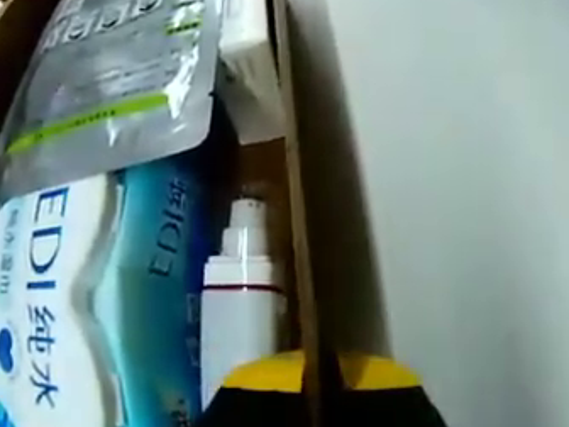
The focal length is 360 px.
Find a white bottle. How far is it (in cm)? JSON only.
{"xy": [244, 285], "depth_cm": 12.0}
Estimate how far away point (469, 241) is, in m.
0.160
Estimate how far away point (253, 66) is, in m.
0.127
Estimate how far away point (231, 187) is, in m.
0.159
